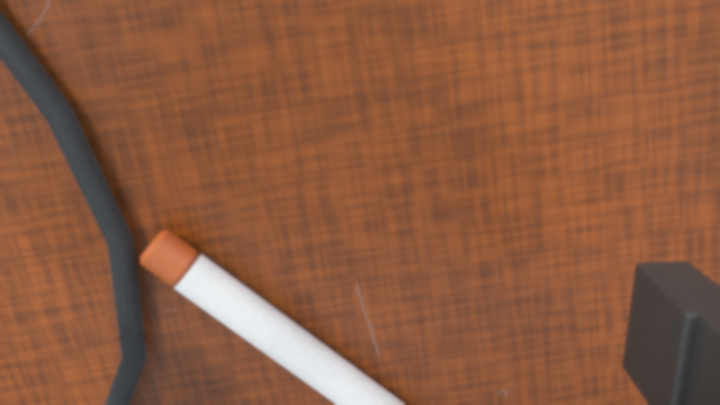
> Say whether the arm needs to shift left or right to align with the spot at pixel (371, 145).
right
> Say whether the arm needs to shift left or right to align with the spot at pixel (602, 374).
right
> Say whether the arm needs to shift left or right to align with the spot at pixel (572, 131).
right
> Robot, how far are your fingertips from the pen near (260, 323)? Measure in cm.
2.5 cm
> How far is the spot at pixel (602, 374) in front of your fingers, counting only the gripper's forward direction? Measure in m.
0.029 m
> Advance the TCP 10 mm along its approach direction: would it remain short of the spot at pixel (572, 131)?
yes
